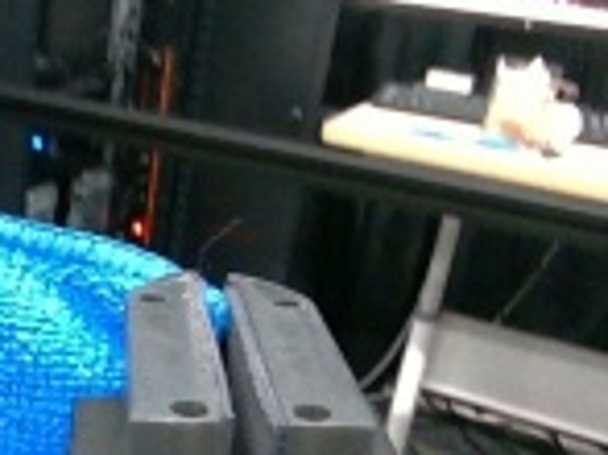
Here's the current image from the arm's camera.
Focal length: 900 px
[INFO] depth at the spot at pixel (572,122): 1.2 meters
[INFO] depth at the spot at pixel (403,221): 1.9 meters
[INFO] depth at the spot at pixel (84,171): 1.9 meters
